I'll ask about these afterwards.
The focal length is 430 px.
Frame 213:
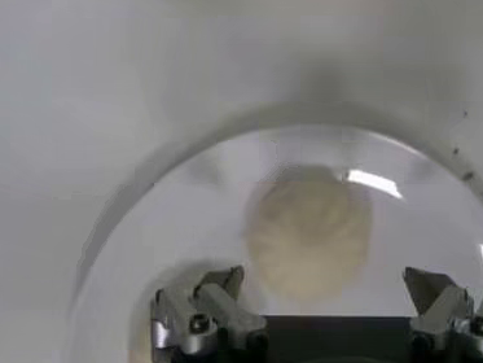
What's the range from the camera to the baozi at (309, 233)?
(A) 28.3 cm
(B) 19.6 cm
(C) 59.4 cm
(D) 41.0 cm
(A) 28.3 cm

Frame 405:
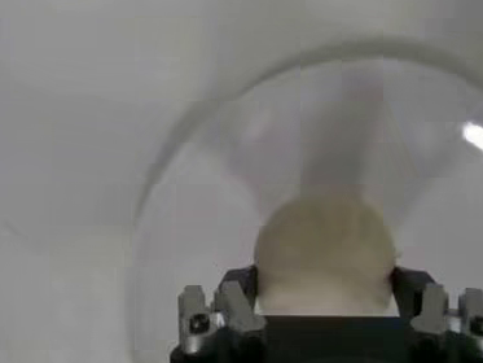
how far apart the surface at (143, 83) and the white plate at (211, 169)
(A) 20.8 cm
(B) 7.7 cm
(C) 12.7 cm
(B) 7.7 cm

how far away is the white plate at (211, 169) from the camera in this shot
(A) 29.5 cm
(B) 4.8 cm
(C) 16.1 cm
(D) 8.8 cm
(A) 29.5 cm

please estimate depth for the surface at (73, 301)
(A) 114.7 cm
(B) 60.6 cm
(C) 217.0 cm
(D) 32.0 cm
(D) 32.0 cm

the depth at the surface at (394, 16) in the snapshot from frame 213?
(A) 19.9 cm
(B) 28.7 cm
(B) 28.7 cm

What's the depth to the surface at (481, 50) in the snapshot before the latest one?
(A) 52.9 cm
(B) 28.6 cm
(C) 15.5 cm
(B) 28.6 cm

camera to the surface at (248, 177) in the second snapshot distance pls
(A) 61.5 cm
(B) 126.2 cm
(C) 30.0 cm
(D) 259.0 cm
(C) 30.0 cm

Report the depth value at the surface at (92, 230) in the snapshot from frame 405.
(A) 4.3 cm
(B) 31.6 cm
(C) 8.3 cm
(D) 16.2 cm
(B) 31.6 cm

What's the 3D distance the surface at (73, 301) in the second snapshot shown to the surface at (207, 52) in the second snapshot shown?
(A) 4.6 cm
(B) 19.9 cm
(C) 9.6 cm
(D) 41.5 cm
(B) 19.9 cm

